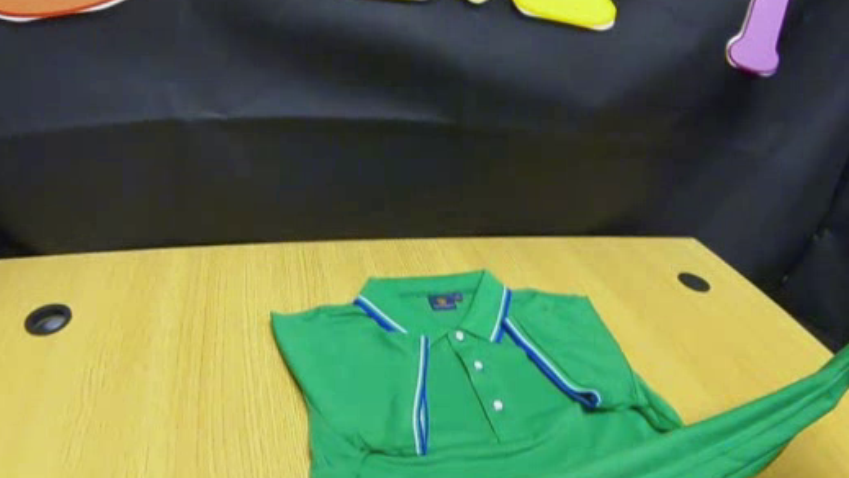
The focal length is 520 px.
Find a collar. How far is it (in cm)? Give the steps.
Location: (396, 297)
Edge pixels: (359, 295), (506, 307)
Apparent size = sqrt((506 - 359)^2 + (307 - 295)^2) = 147 px
Physical size: about 14.8 cm
Distance = focal length * physical size / apparent size = 520 * 14.8 / 147 = 52.4 cm
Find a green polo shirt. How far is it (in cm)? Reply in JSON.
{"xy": [483, 411], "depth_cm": 40.6}
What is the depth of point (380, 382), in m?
0.418
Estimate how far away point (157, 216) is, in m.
0.526
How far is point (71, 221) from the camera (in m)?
0.488
